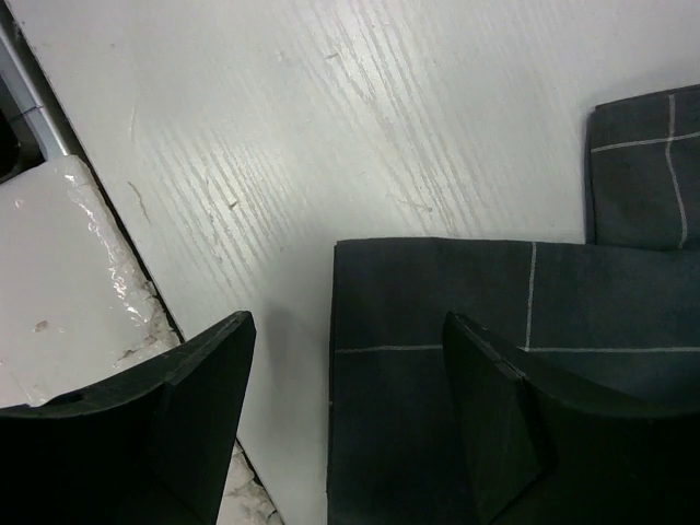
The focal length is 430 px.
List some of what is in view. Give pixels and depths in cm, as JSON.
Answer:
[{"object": "cloth", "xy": [438, 295], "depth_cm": 16.2}, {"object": "white ledge", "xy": [66, 275], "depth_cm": 16.3}]

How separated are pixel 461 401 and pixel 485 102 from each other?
0.107 m

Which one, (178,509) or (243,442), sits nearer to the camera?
(178,509)

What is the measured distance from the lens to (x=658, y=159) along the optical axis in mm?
153

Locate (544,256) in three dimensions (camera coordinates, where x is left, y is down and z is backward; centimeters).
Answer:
(-7.4, -0.2, -16.0)

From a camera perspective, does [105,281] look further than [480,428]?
Yes

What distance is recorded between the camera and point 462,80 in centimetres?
15.7

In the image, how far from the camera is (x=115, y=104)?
15.8 centimetres

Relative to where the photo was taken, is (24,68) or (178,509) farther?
(24,68)

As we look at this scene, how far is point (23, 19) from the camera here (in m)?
0.154

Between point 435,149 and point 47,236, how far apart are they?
0.489ft

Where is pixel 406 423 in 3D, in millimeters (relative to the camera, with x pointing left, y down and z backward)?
(-23, 63, -165)

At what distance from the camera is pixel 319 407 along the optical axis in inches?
6.73

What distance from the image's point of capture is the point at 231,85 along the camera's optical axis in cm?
15.8

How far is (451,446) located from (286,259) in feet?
0.314

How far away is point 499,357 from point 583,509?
0.039 m

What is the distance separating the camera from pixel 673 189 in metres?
0.152

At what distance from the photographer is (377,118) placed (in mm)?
159
